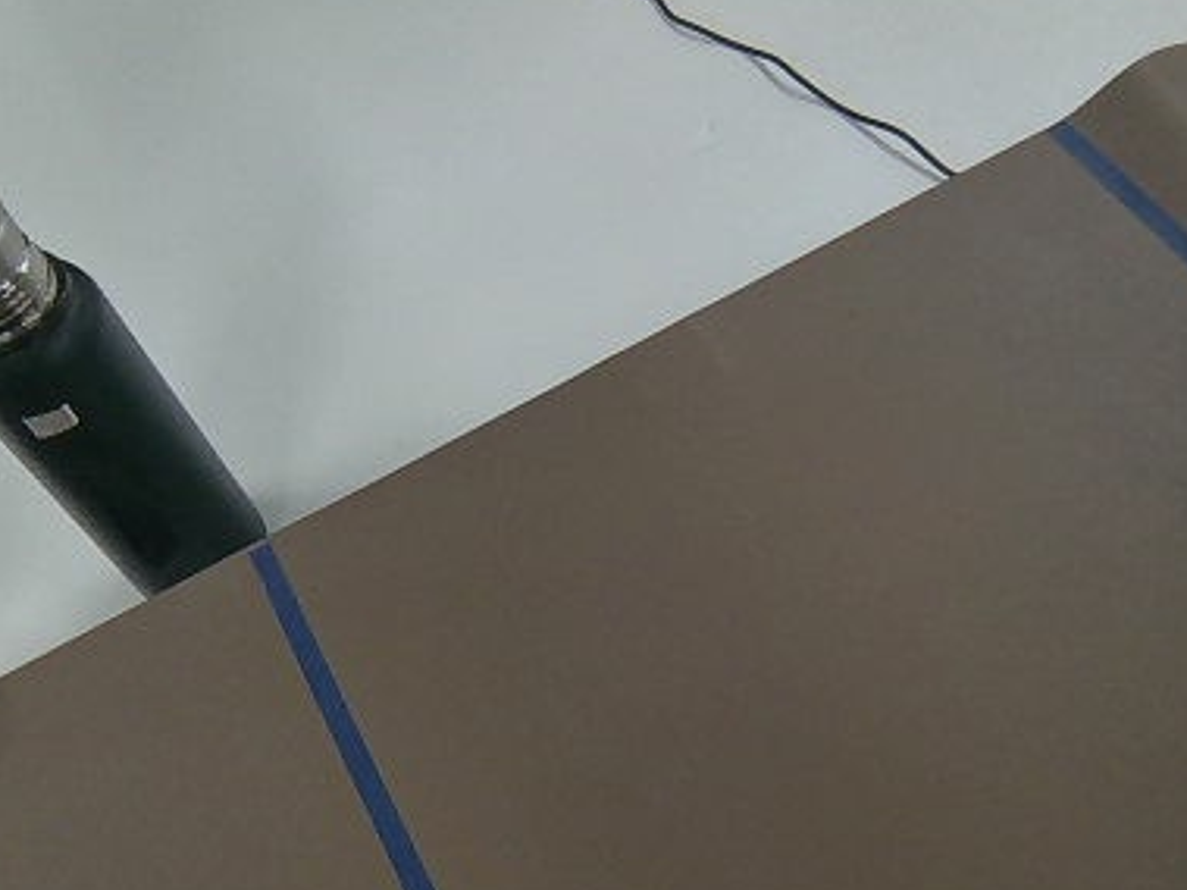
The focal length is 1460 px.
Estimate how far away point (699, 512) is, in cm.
58.7
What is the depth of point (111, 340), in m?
0.587
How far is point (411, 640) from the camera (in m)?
0.578
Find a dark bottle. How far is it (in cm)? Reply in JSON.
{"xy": [36, 346], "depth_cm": 55.9}
